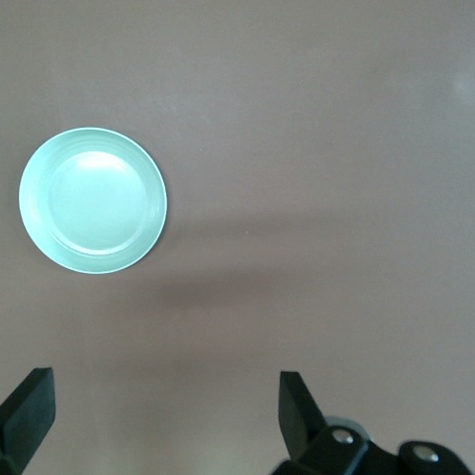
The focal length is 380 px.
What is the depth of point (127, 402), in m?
0.602
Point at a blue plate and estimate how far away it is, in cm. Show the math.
Location: (92, 192)
Edges: (40, 147), (146, 254)
Apparent size = √((146 - 40)² + (254 - 147)²) = 151 px
True size ≈ 19.9 cm
Depth = focal length · true size / apparent size = 380 · 19.9 / 151 = 50.1 cm
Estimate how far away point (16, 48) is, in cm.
50.0
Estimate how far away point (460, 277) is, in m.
0.571
